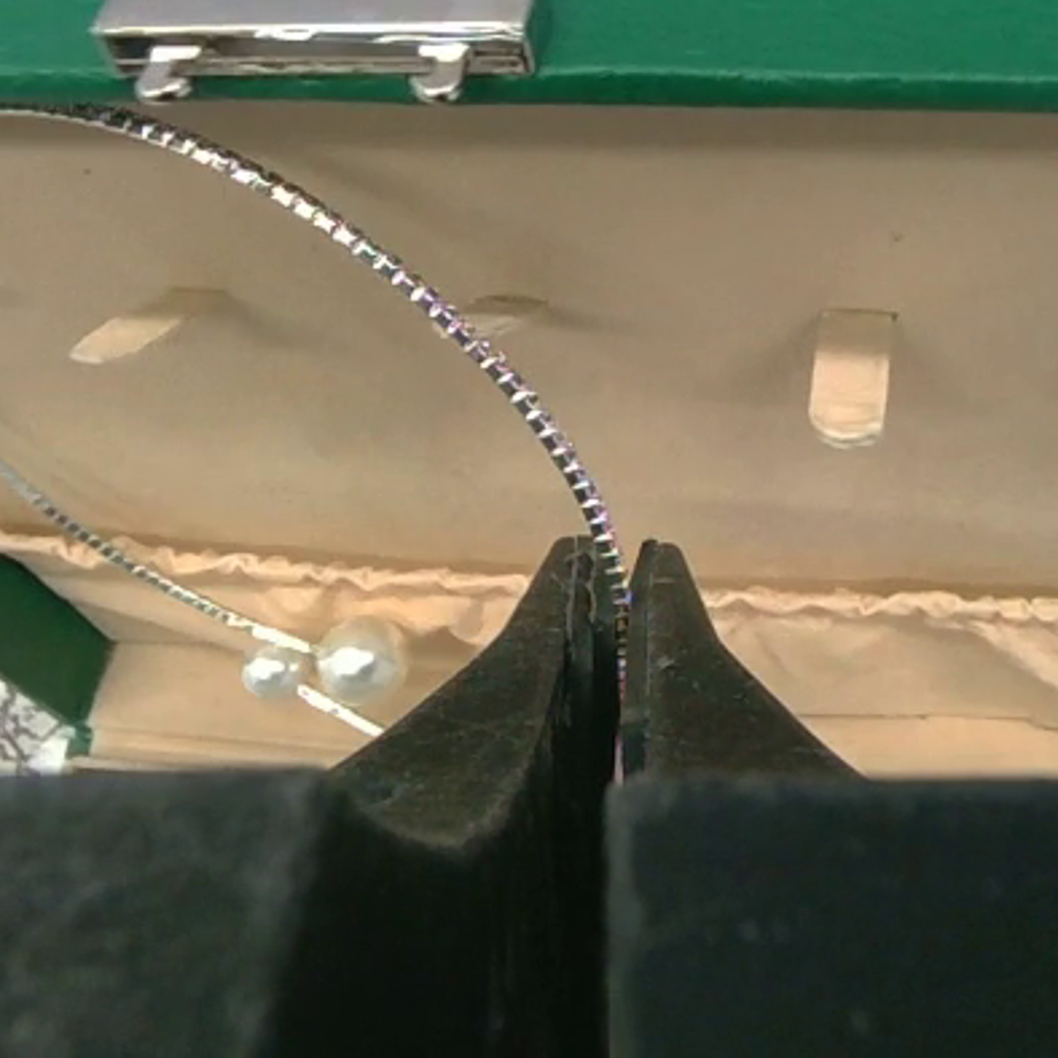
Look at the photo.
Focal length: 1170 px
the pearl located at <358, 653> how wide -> 1.5 centimeters.
